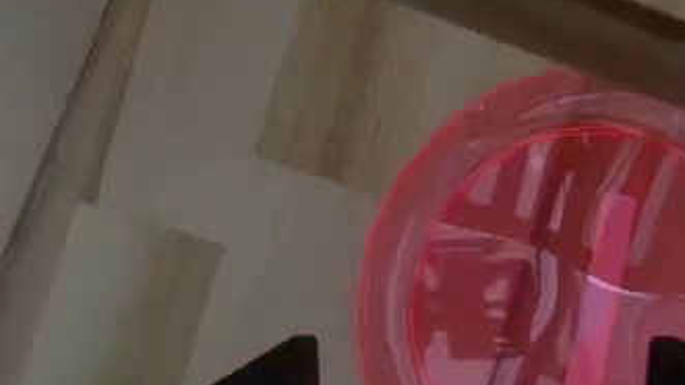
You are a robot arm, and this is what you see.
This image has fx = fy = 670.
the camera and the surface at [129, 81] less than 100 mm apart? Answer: no
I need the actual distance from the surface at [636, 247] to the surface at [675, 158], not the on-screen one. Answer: about 33 mm
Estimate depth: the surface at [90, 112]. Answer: about 218 mm
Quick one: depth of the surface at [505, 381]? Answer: about 209 mm
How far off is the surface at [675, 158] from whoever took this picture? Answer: about 212 mm
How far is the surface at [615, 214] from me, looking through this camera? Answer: about 211 mm
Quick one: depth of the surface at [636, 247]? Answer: about 210 mm
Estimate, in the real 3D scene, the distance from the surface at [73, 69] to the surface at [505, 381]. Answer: about 165 mm
